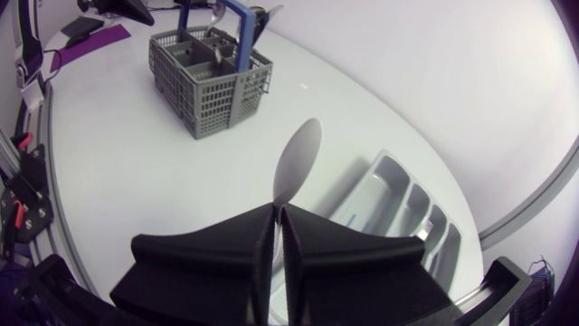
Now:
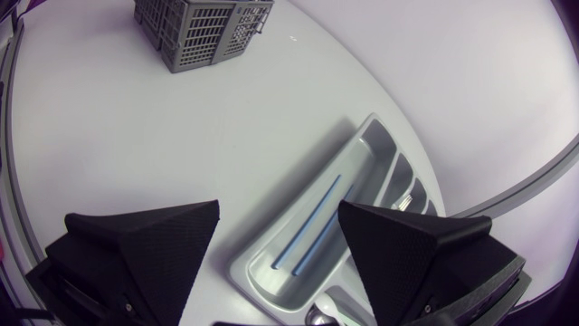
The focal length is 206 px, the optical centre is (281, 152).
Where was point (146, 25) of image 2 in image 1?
[166, 95]
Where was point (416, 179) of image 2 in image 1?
[434, 206]
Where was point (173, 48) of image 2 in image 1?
[192, 121]
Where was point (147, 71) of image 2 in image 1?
[173, 138]
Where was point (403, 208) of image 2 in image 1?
[423, 235]
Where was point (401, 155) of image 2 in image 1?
[415, 185]
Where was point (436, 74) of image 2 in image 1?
[448, 90]
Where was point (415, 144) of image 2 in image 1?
[438, 165]
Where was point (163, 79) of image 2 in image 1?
[187, 145]
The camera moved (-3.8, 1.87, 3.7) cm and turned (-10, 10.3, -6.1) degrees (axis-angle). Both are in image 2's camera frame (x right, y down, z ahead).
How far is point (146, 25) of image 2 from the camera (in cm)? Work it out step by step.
Match in image 1: (166, 95)
Lens distortion: too large to triangulate
Depth by eye ~ 23.2 cm
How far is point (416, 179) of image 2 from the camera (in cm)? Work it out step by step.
Match in image 1: (434, 206)
Lens distortion: too large to triangulate
Depth by eye ~ 35.0 cm
